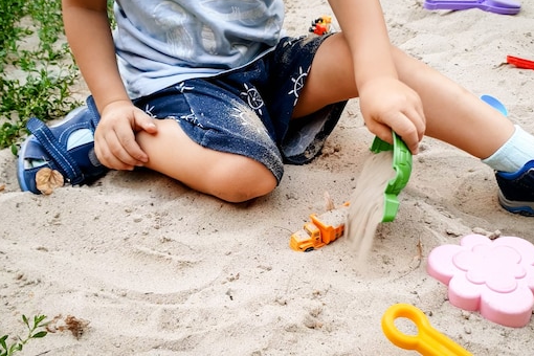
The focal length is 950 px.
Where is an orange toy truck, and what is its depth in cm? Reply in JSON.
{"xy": [320, 230], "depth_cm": 88.7}
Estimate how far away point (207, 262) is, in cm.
87.2
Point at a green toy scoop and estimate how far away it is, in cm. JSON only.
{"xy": [399, 176], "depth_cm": 79.9}
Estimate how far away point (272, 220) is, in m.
0.93
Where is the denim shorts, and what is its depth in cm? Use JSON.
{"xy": [251, 109], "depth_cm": 100.3}
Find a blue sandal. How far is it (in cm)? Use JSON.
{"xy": [62, 149], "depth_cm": 99.6}
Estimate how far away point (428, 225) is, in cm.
91.1
